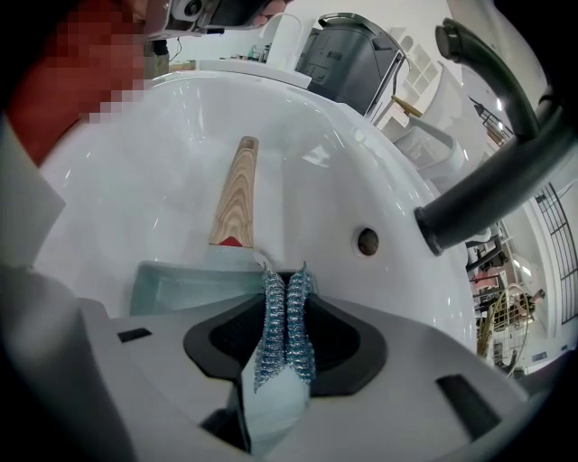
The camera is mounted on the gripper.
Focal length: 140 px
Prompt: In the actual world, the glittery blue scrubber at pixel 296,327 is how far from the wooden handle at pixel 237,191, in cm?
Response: Roughly 12.3 centimetres in a straight line.

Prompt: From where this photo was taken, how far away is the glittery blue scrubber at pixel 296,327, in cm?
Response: 8.6 centimetres.

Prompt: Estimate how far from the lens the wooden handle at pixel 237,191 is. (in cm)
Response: 11.8 centimetres, roughly.

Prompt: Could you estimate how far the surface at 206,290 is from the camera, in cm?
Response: Around 11.2 centimetres.

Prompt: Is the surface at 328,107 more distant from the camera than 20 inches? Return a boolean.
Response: False

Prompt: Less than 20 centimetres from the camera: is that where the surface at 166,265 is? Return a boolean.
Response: True

